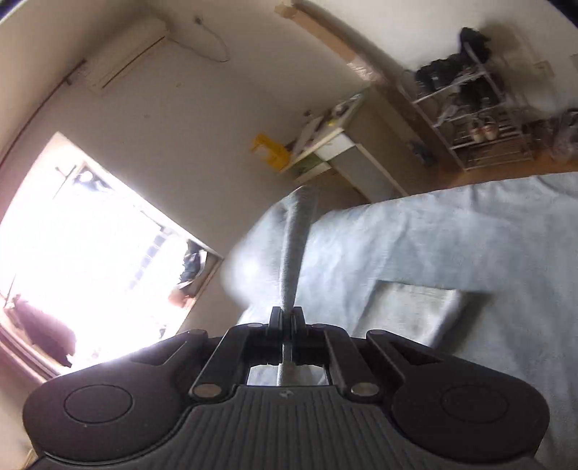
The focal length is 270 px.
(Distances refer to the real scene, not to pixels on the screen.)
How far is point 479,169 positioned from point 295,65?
4.132ft

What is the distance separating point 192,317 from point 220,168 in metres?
1.05

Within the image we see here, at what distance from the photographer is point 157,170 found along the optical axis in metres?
1.63

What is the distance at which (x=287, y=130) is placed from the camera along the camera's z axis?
187.9 centimetres

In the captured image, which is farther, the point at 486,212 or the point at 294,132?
the point at 294,132

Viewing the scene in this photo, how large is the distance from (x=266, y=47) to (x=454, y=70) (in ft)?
3.90

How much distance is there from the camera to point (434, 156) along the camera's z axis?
4.376 feet

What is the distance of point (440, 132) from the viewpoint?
113.3cm

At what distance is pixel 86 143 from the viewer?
1.43 meters

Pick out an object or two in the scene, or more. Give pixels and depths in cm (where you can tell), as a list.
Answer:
- small white desk (347, 152): 132.7 cm
- wire shoe rack (481, 119)

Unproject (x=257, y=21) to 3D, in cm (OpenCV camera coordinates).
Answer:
(-18.1, -140.8, 122.2)

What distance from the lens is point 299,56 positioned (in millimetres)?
1357

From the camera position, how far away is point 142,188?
1600mm

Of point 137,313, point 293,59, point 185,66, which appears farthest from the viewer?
point 137,313

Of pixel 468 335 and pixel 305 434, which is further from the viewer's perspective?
pixel 468 335

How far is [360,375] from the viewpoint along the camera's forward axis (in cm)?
6.2

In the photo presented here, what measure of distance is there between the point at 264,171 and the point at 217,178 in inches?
13.42

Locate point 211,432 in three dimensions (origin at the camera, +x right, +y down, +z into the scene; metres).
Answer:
(-0.015, 0.037, 0.044)
